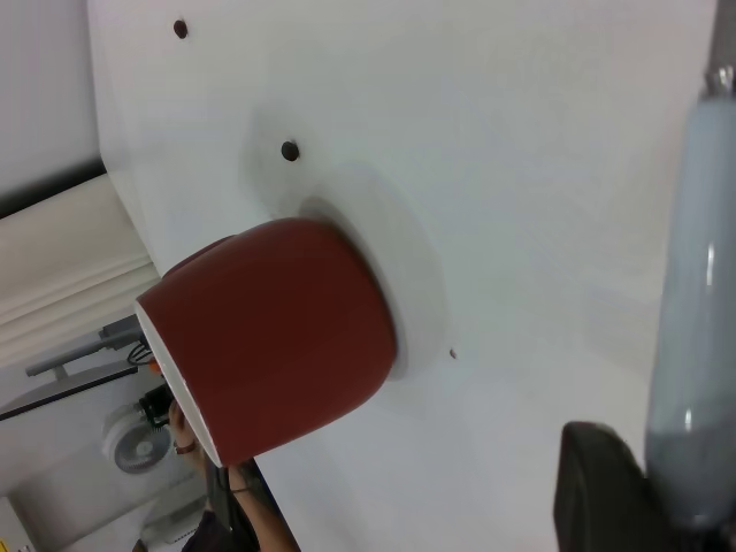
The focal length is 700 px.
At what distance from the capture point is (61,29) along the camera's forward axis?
0.592 metres

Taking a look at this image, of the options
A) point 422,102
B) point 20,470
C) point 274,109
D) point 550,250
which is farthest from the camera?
point 20,470

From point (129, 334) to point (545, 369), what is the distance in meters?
2.251

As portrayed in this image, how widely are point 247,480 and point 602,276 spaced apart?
1.340 meters

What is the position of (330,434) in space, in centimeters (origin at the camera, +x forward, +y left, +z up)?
(48.4, 2.3, -10.4)

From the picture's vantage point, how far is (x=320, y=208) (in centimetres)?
31.5

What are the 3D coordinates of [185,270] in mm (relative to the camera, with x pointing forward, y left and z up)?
(292, 74, 6)

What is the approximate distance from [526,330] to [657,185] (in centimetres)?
7.6

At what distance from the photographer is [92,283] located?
2.960 ft

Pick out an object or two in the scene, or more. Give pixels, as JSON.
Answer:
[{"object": "pale blue handle", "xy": [691, 322]}]

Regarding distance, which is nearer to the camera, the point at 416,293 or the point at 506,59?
the point at 506,59

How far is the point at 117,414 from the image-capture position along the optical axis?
9.663 ft

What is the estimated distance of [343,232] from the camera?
30.4 centimetres

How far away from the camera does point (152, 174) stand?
24.49 inches

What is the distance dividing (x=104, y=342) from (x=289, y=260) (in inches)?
85.55

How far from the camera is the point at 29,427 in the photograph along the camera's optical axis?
9.406 ft

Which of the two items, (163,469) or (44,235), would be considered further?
(163,469)

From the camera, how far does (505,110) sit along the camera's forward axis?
0.584 feet
